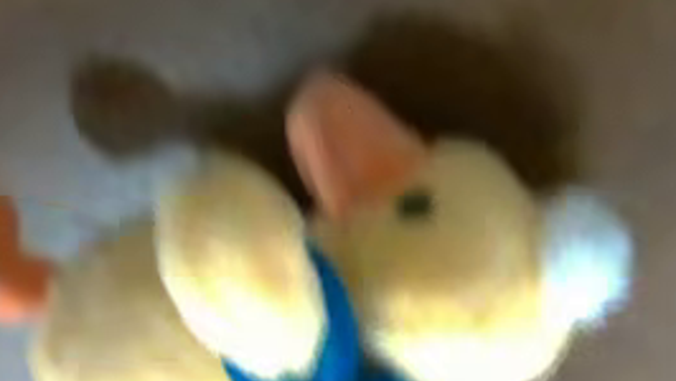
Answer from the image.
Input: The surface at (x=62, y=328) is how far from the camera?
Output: The depth is 17.1 cm.
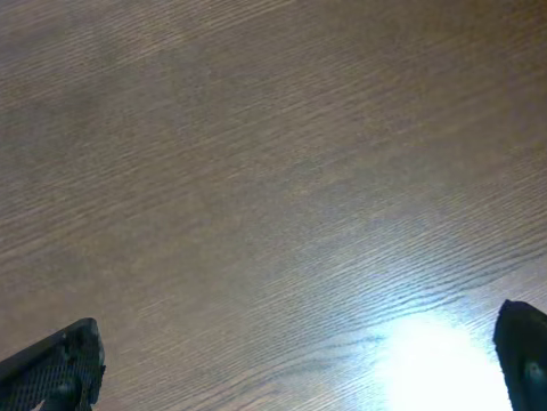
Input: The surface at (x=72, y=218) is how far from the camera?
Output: The depth is 26.9 cm.
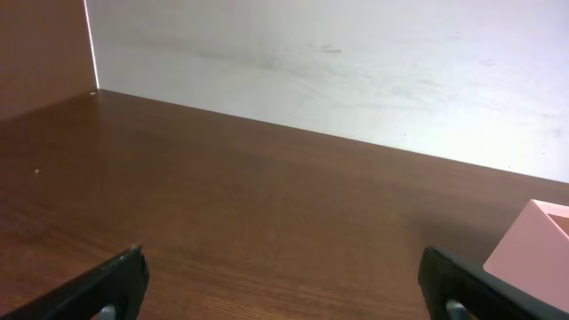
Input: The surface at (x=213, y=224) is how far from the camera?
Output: The depth is 34.8 cm.
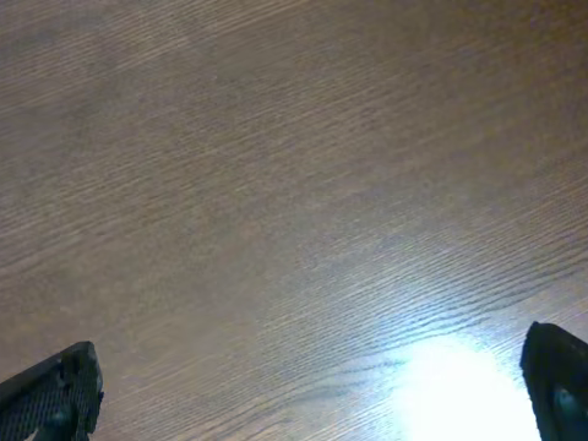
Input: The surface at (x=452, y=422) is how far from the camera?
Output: The depth is 30.8 cm.
